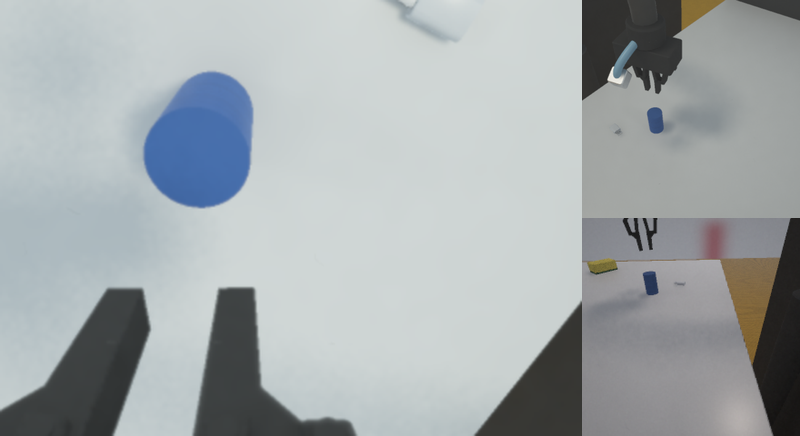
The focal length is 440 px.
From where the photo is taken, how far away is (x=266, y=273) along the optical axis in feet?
0.786

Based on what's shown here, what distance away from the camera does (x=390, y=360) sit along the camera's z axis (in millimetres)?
277

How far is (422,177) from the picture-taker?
217 millimetres

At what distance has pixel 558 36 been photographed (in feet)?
0.625

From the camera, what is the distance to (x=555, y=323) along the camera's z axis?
10.58 inches

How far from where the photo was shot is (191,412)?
0.292 m

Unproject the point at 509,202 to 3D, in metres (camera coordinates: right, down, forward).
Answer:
(0.109, -0.007, 0.227)

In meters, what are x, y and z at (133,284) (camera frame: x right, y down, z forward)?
(-0.088, 0.037, 0.238)

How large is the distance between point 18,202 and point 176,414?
17.4 cm

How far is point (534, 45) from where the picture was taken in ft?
0.629

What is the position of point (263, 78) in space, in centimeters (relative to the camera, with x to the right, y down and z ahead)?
(-1.2, -6.0, 19.0)

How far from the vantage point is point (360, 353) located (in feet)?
0.895

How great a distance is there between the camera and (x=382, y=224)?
0.752 feet
